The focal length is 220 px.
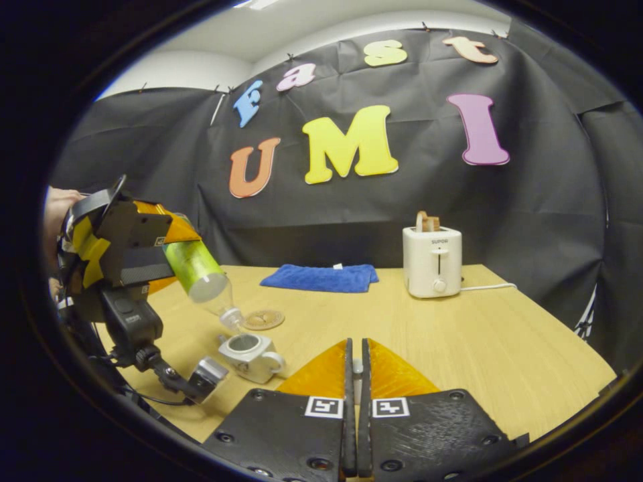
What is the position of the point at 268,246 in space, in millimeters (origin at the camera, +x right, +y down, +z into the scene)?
(-230, 24, 913)

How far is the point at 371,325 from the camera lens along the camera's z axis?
0.355m

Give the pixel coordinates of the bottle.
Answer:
[202,272]

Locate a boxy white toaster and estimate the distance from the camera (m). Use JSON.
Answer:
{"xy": [431, 261], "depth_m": 0.400}

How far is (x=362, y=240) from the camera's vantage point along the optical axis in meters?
0.721

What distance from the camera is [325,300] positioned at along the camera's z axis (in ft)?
1.651

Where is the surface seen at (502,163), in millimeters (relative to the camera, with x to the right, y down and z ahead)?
(497, -264, 409)

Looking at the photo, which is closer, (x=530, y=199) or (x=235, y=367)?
(x=235, y=367)

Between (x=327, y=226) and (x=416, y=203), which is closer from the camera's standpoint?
(x=416, y=203)

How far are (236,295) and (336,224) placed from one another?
1.409ft

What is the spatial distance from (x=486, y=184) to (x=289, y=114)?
899mm

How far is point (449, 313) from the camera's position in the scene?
1.090 feet

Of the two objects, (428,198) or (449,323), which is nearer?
(449,323)

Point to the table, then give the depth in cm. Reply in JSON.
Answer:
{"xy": [480, 342], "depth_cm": 21.6}

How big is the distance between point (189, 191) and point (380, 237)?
1138 millimetres

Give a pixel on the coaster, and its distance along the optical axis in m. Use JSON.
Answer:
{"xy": [263, 318], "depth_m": 0.412}

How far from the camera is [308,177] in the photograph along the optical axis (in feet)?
2.651

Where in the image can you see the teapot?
(250,347)

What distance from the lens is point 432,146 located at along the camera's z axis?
536 millimetres

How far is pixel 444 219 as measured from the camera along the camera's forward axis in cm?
56.7

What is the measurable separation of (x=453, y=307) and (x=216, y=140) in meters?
1.491

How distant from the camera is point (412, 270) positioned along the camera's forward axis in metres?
0.439
